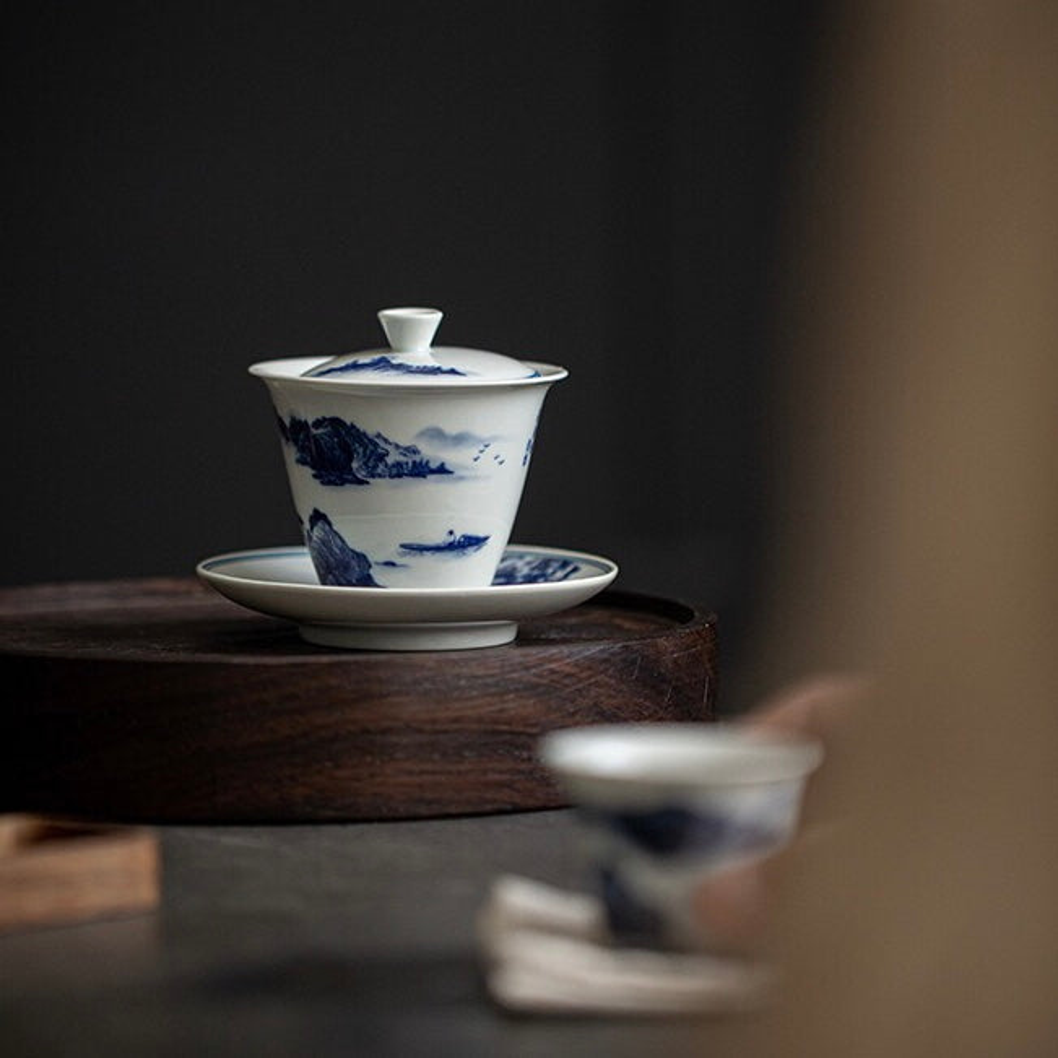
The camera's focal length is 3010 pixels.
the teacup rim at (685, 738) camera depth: 69.7 centimeters
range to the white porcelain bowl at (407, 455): 87.7 centimeters
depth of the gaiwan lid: 88.5 centimeters
